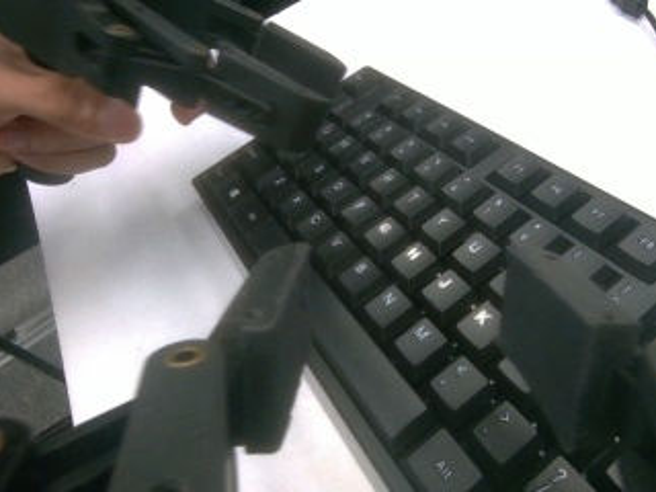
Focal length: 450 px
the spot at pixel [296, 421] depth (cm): 17
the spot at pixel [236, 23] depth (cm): 20
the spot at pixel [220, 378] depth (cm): 7
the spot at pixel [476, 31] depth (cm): 30
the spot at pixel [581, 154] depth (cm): 20
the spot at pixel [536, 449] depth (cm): 12
